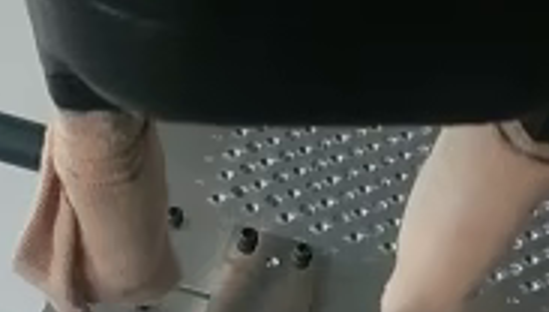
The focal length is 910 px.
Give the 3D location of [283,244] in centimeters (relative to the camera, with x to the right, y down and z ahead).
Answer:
(0.5, 4.7, 48.6)

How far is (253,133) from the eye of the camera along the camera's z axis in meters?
0.55

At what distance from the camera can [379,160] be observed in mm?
560

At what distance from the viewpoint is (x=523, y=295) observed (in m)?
0.50

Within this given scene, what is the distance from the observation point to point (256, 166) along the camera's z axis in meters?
0.53

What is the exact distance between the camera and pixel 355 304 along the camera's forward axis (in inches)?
18.56

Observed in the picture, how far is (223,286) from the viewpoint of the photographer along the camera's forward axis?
18.02 inches

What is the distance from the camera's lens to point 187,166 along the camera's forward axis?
1.716ft

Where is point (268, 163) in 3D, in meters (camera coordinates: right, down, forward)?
(-0.004, 0.004, 0.538)

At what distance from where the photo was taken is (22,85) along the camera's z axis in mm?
1548

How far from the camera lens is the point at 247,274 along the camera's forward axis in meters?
0.47
